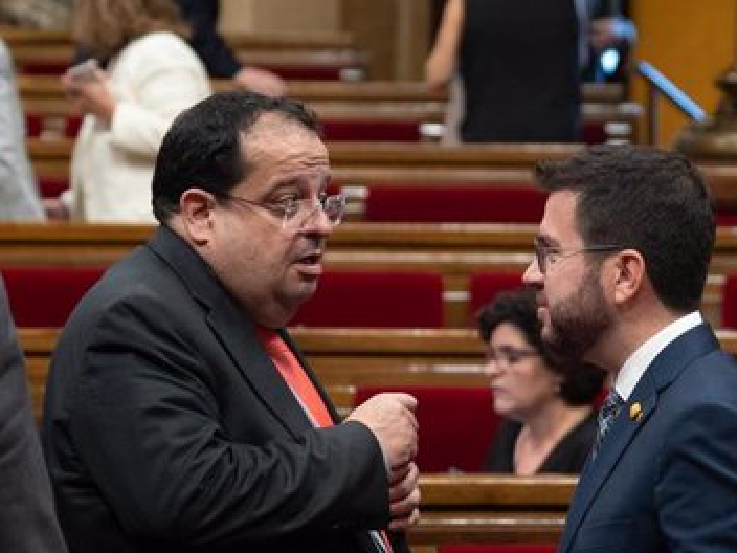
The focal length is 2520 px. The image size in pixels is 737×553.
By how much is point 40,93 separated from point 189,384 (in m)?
6.41

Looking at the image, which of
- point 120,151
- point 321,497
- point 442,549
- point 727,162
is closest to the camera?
point 321,497

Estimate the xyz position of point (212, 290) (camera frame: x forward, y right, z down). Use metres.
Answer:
(2.69, -0.17, 0.01)

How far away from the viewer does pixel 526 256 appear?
5.70 metres

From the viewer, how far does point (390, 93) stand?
922 centimetres

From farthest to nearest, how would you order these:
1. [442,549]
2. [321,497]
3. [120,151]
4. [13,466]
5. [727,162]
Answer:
[727,162], [120,151], [442,549], [321,497], [13,466]

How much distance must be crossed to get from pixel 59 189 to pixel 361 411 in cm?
510

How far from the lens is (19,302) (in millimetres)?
5438

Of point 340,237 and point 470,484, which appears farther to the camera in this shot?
point 340,237

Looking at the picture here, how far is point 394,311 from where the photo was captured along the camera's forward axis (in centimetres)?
556

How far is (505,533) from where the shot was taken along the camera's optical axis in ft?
12.0

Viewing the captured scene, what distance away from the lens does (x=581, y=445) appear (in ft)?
14.0

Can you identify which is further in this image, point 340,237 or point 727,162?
point 727,162

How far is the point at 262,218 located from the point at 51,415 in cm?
31

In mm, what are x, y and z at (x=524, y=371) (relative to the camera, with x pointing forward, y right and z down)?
(4324, 268, 164)

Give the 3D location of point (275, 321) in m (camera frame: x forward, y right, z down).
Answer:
(2.74, -0.10, 0.05)

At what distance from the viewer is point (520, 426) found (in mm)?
4487

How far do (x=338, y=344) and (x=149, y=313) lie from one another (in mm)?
2235

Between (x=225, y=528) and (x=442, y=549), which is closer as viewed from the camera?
(x=225, y=528)

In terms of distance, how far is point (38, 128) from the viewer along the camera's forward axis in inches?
346

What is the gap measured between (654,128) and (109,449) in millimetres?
7855

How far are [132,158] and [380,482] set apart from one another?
300 centimetres

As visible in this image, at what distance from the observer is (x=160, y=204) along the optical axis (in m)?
2.77
